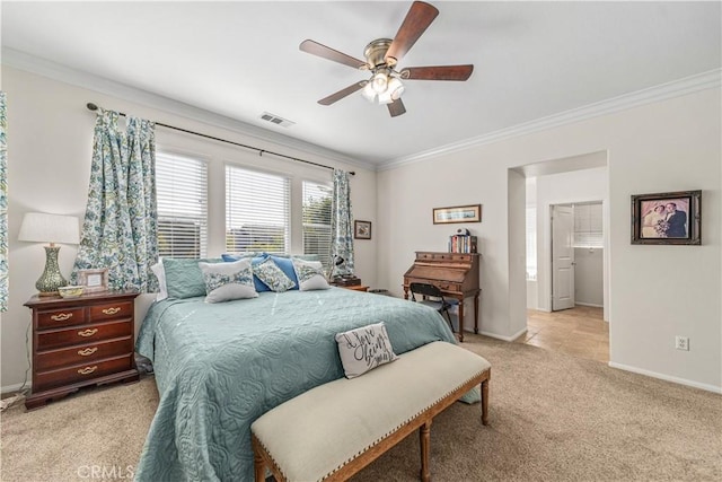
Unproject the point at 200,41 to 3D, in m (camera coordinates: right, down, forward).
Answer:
(-1.17, -1.45, 2.11)

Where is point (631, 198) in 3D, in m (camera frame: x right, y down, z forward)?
(2.61, -0.41, 2.81)

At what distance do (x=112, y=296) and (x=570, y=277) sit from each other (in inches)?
270

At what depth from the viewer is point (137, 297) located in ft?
8.69

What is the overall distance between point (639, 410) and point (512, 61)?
280 centimetres

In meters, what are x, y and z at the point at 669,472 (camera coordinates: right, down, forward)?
(1.66, 1.24, 1.56)

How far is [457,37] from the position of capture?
2035 mm

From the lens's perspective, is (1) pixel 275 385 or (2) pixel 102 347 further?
(2) pixel 102 347

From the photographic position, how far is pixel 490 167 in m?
3.88

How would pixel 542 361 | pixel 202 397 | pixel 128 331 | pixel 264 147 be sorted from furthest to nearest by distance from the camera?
pixel 264 147, pixel 542 361, pixel 128 331, pixel 202 397

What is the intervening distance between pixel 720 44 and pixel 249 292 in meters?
4.13

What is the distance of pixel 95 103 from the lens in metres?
2.66

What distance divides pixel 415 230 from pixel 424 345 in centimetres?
281

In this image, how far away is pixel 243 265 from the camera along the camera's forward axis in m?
2.86

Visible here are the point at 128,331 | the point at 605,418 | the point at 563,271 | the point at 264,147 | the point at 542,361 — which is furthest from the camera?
the point at 563,271

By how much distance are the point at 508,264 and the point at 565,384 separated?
1.54 m

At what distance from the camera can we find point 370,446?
124 cm

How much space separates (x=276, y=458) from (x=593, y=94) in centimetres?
381

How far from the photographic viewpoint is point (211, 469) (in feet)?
3.89

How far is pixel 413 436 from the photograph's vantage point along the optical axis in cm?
185

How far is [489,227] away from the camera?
391 cm

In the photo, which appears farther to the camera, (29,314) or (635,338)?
(635,338)

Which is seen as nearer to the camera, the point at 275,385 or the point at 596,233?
the point at 275,385
